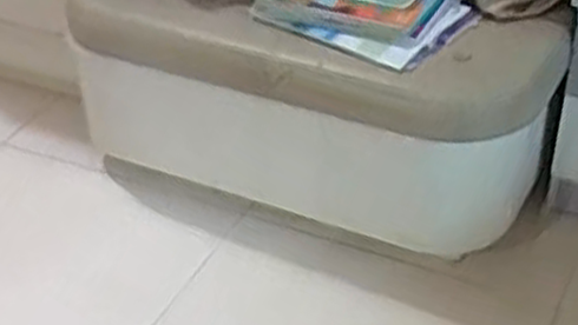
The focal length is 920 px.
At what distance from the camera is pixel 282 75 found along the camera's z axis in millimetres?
1518

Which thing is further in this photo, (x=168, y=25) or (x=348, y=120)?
(x=168, y=25)

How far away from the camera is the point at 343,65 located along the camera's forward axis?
1474 mm

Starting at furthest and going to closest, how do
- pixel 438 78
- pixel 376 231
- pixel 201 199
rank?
pixel 201 199 > pixel 376 231 > pixel 438 78

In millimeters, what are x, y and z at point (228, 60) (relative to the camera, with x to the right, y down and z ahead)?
(-103, -171, 1558)

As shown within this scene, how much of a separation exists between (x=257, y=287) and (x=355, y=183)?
30.3 centimetres

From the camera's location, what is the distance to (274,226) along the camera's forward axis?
1725mm

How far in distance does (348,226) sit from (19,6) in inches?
35.08

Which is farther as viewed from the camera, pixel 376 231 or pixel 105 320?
pixel 105 320

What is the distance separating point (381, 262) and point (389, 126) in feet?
0.982

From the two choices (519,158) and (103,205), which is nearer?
(519,158)

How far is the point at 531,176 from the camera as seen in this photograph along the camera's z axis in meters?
1.524

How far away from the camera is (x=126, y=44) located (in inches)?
64.91

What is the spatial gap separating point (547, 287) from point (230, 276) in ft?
1.884

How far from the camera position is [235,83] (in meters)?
1.554

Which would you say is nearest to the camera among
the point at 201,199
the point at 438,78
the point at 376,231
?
the point at 438,78

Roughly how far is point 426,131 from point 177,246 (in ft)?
1.993

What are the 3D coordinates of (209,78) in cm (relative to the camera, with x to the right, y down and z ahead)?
(-13.6, -14.3, 157.5)

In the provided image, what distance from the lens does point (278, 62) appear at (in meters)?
1.529

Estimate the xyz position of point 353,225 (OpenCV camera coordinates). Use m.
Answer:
(0.112, 0.110, 1.606)

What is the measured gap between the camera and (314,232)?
168.9cm

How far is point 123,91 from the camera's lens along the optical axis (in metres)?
1.722

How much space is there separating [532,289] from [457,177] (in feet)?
0.804
